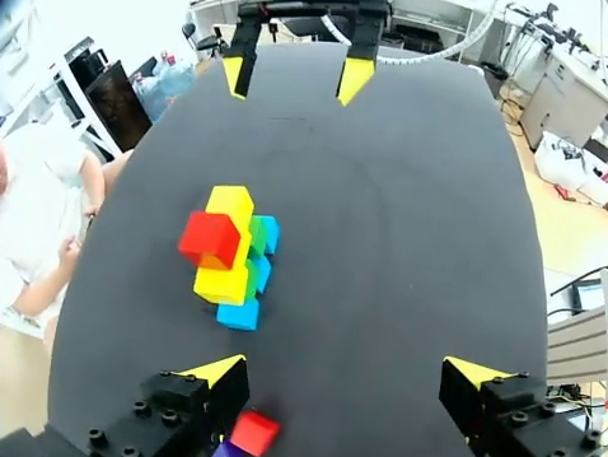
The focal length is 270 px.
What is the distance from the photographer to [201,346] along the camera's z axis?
24.2 cm

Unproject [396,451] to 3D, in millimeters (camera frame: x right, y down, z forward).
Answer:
(77, 200, 169)

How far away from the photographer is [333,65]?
1.643 feet

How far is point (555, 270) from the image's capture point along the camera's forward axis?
35.76 inches

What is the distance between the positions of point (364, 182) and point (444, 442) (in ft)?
1.01

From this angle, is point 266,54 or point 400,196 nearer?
point 400,196

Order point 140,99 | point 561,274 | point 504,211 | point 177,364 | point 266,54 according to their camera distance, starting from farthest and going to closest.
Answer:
point 140,99
point 561,274
point 266,54
point 504,211
point 177,364

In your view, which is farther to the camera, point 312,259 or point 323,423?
point 312,259

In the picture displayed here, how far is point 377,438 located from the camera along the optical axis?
0.587 feet

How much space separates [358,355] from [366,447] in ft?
0.30

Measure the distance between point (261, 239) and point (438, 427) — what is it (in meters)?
0.24

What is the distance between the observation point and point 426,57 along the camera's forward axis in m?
0.27

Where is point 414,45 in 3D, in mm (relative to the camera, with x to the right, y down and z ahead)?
(900, -1717, 1874)

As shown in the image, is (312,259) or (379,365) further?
(312,259)

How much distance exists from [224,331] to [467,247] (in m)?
0.28

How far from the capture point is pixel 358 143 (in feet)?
1.19

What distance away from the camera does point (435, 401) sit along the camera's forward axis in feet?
0.62

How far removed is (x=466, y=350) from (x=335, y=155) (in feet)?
0.94

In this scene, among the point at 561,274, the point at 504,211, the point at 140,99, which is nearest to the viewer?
the point at 504,211

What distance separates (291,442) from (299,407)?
36mm

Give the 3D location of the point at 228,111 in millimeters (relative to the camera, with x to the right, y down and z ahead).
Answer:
(-141, -213, 441)

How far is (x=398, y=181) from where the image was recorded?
32.1 centimetres

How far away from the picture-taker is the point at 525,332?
20.4 cm
